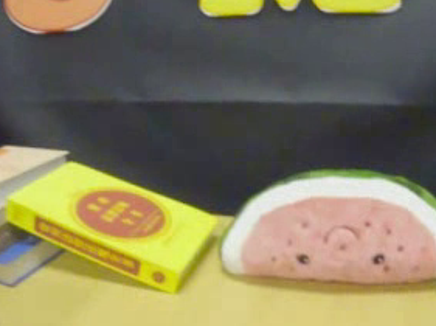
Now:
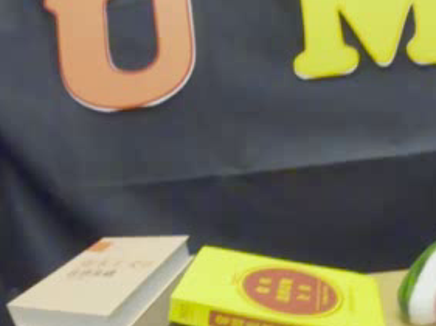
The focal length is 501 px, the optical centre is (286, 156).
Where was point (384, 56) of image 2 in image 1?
[288, 0]
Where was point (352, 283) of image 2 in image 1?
[189, 220]
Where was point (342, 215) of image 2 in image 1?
[224, 155]
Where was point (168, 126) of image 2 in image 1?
[84, 51]
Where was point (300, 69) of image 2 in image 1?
[205, 6]
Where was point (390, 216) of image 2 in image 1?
[271, 163]
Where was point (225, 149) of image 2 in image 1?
[127, 79]
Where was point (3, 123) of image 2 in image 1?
out of view
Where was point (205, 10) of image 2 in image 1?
out of view
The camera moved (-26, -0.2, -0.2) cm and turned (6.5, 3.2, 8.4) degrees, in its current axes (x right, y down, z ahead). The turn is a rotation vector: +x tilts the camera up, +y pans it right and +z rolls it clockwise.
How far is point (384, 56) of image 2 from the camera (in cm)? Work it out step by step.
In image 1: (288, 0)
Lens distortion: too large to triangulate
Depth by eye ≈ 86.8 cm
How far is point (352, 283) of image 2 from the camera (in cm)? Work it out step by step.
In image 1: (189, 220)
Lens distortion: too large to triangulate
Depth by eye ≈ 66.7 cm
